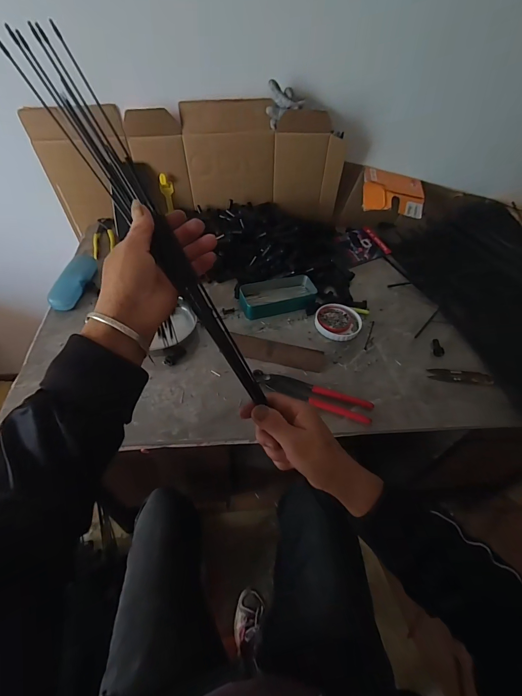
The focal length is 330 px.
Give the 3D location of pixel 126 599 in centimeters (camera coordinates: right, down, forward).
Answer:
(-22.0, 40.9, 54.3)

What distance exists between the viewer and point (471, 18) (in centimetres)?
91.5

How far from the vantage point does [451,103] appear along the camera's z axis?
1033 millimetres

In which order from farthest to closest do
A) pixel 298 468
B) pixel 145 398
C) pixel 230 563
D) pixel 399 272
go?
pixel 230 563, pixel 399 272, pixel 145 398, pixel 298 468

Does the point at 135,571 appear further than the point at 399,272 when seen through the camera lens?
No

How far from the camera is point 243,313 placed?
670 millimetres

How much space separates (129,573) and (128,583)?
16 mm

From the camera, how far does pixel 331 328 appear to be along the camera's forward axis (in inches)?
25.54

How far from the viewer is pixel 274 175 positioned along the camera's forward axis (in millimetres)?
814

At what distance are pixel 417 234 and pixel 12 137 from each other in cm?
123.8

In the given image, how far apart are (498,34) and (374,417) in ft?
3.543

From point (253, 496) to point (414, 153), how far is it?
1.376m

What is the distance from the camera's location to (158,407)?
517 mm

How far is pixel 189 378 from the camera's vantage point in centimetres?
56.1

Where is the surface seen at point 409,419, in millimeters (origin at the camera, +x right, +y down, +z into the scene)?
(238, 115, 541)

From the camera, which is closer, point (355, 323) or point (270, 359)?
point (270, 359)

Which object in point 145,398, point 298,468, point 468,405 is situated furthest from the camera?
point 468,405

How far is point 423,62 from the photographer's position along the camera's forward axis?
3.467 ft

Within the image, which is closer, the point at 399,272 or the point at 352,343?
the point at 352,343

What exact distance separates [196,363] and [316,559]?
0.379 meters

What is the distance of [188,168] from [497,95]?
2.858 feet

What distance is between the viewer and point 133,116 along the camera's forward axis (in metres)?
0.690

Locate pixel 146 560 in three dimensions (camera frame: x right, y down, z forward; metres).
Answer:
(-0.193, 0.359, 0.564)
